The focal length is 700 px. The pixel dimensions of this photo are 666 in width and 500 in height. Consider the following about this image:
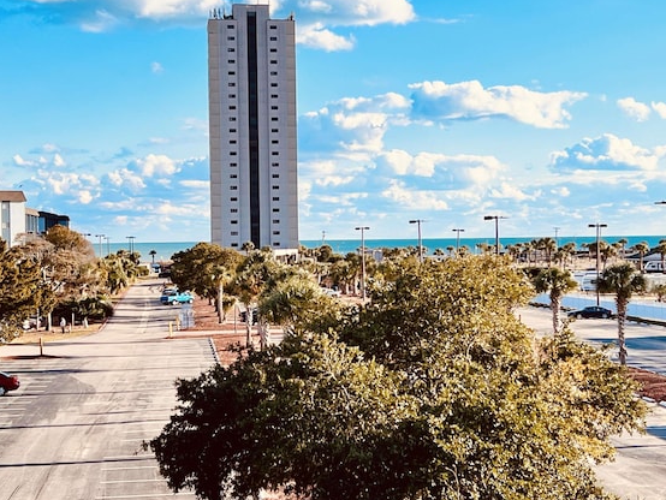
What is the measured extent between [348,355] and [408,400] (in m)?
1.70

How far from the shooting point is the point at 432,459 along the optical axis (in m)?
11.0

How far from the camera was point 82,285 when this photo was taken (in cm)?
7489

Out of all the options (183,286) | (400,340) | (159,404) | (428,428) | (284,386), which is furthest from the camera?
(183,286)

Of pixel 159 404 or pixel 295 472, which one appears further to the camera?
pixel 159 404

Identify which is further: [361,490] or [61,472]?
[61,472]

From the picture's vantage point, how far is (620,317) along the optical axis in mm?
39199

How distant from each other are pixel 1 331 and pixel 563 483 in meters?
42.4

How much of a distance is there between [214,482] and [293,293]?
19674mm

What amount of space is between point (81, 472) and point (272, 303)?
12.9 m

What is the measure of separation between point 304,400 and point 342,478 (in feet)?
4.73

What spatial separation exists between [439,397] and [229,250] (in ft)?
224

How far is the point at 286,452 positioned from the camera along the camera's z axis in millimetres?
12120

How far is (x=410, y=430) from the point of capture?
1162 cm

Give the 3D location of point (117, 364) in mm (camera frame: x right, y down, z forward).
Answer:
(-14635, 7790, 48016)

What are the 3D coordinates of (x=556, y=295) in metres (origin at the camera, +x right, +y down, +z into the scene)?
(14.63, 2.96, 46.07)

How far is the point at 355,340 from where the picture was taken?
16.4 metres

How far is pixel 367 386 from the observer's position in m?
12.5

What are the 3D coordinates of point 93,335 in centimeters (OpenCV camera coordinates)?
(-2192, 786, 6468)

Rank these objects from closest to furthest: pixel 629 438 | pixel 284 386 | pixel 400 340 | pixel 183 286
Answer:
pixel 284 386 < pixel 400 340 < pixel 629 438 < pixel 183 286

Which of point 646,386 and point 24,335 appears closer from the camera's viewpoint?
point 646,386

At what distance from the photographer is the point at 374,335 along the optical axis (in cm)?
1603

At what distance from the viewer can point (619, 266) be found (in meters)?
38.8
